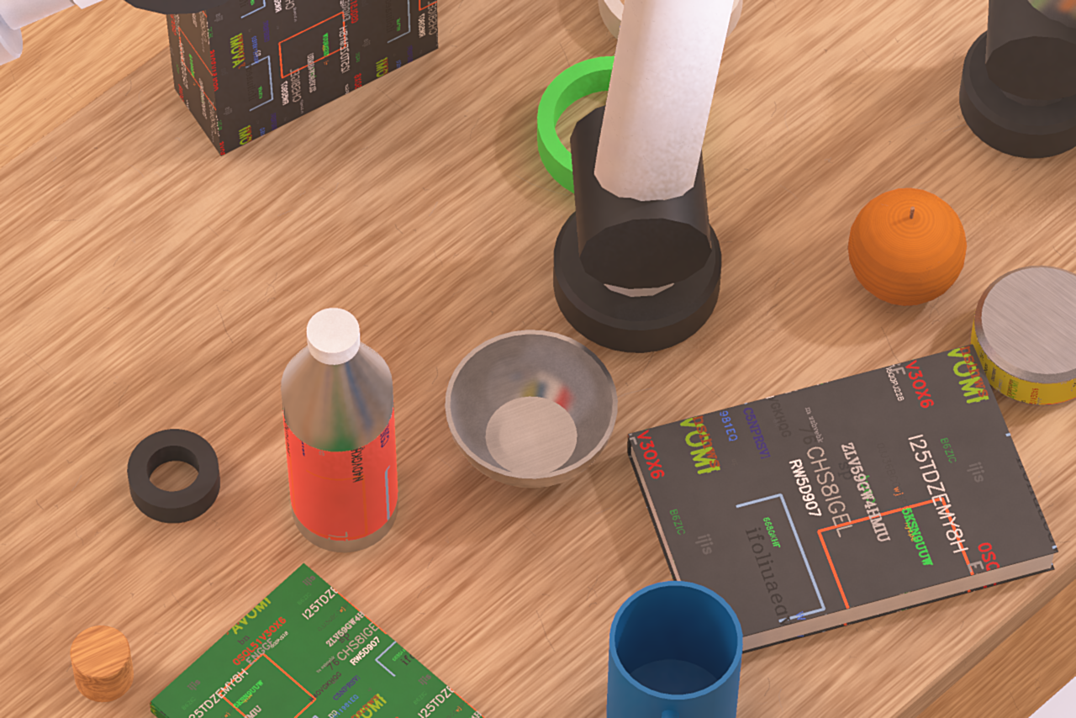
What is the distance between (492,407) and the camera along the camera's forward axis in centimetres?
273.2

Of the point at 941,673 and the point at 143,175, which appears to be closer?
the point at 941,673

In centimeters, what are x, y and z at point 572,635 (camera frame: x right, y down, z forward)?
(2.0, 16.5, 265.9)

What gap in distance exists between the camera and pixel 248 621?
2.648 metres

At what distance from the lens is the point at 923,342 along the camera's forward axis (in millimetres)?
2766

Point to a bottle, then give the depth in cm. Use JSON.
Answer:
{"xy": [340, 436], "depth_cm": 256.8}

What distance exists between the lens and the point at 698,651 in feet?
8.623

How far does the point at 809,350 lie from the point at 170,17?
17.75 inches

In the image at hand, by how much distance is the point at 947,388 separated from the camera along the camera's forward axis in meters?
2.722

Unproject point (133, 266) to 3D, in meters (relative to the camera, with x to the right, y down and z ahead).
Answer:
(-0.254, -0.058, 2.793)

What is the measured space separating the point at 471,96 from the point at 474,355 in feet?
0.737

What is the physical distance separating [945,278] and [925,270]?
17 millimetres

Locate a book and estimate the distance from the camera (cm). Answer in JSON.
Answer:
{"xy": [845, 498], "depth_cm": 268.2}

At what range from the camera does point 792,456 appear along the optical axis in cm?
269.7

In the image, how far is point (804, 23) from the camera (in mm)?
2891

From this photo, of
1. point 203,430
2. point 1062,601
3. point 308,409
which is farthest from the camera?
point 1062,601

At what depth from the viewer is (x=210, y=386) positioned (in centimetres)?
274.7

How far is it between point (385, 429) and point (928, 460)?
342 millimetres
